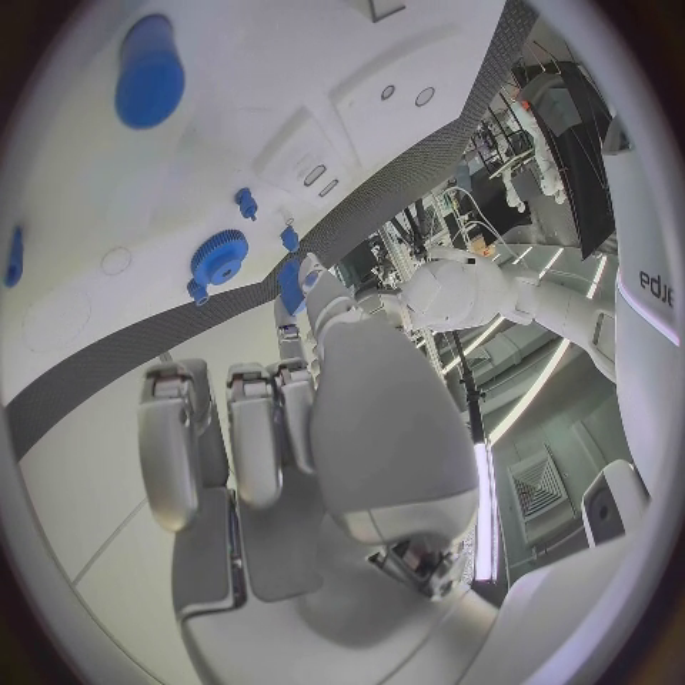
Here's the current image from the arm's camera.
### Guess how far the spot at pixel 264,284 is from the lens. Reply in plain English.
Along the camera's viewing axis, the spot at pixel 264,284 is 0.39 meters out.

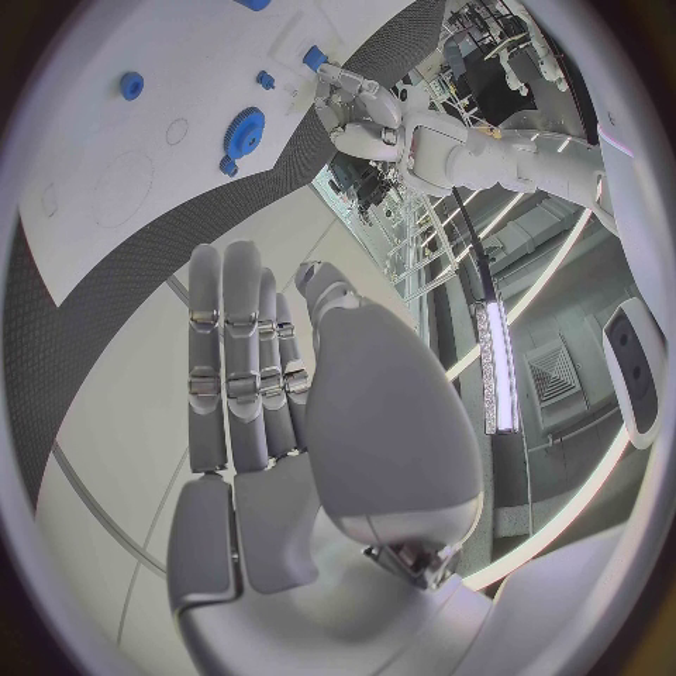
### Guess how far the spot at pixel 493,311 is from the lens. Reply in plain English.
Along the camera's viewing axis, the spot at pixel 493,311 is 0.53 meters out.

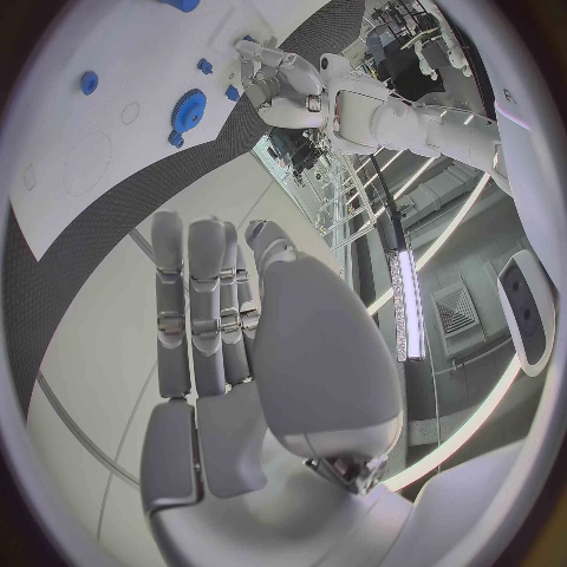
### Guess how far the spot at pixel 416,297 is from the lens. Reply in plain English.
Along the camera's viewing axis, the spot at pixel 416,297 is 0.49 meters out.

